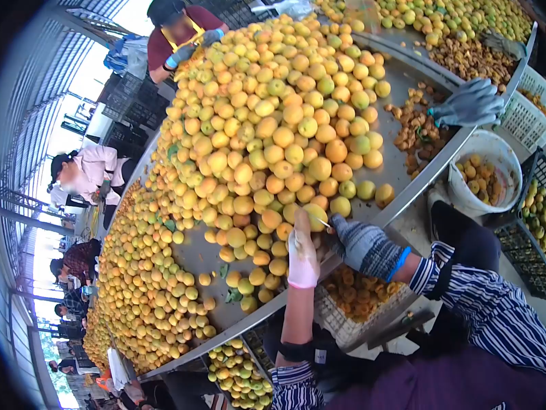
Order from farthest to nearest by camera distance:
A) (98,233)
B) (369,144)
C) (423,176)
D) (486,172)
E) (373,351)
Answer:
1. (98,233)
2. (373,351)
3. (486,172)
4. (369,144)
5. (423,176)

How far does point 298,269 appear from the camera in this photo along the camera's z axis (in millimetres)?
321

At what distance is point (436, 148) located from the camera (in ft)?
1.154

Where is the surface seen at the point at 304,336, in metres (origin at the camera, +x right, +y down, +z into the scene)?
(0.049, 0.225, 0.306)

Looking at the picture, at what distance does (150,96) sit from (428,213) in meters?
2.633

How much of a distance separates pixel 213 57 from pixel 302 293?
0.675m

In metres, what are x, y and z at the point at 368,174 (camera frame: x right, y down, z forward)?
(0.227, -0.076, 0.464)

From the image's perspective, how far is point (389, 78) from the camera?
1.565 feet

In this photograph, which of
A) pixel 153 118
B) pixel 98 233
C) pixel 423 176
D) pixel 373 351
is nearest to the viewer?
pixel 423 176

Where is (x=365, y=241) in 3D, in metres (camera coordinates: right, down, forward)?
(0.135, 0.053, 0.284)

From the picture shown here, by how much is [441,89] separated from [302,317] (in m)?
0.642

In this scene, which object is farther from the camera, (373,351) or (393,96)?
(373,351)

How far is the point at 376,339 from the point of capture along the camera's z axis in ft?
2.001

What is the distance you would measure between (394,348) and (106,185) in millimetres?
1960

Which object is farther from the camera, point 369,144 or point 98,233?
point 98,233

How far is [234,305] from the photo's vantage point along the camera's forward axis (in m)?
0.550

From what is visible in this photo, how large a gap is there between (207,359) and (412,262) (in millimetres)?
921

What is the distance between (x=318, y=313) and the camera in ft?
1.902

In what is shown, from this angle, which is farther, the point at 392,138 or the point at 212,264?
the point at 212,264

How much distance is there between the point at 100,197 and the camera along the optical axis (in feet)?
3.793

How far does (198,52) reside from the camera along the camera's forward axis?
3.106 ft

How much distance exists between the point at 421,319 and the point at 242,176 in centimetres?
80.2

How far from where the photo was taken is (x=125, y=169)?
124.4 cm
